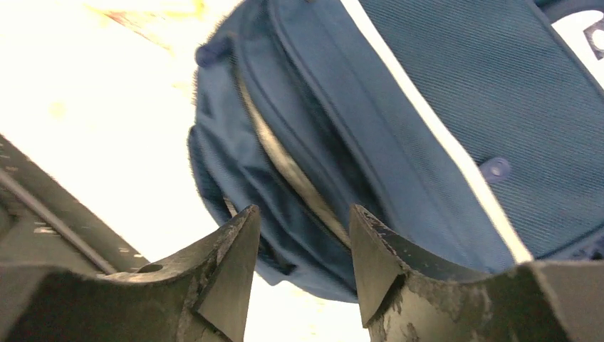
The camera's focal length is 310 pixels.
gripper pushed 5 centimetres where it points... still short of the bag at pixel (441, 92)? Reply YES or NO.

YES

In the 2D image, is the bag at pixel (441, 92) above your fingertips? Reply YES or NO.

YES.

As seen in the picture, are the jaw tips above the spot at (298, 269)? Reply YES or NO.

YES.

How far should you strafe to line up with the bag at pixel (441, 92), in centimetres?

Compared with the fingertips, the bag at pixel (441, 92) sits off to the side by 8.3 centimetres to the right.

